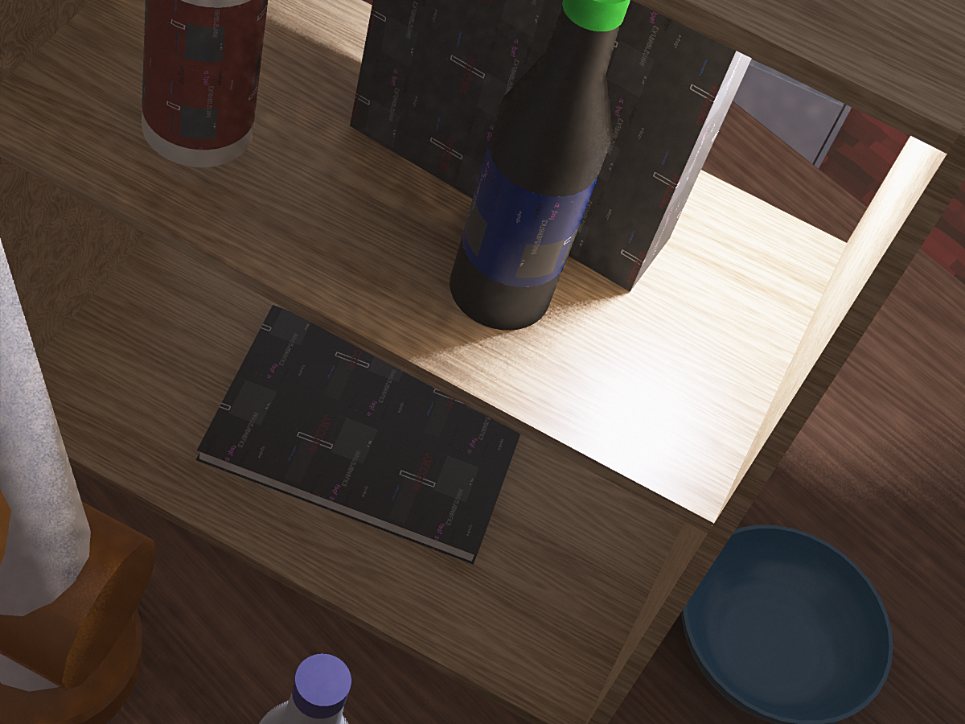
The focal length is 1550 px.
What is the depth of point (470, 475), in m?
1.17
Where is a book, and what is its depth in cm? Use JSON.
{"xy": [359, 438], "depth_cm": 116.6}
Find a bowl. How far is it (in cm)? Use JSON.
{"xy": [789, 628], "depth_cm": 116.9}
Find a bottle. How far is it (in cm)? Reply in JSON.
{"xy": [539, 172], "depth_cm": 78.1}
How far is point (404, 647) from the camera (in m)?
1.09
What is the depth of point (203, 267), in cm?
125.0
